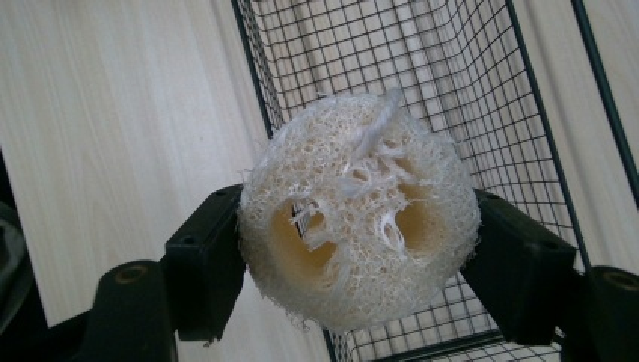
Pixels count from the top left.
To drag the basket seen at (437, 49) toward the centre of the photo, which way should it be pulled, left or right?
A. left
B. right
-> A
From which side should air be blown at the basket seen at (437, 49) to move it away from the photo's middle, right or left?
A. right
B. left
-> B
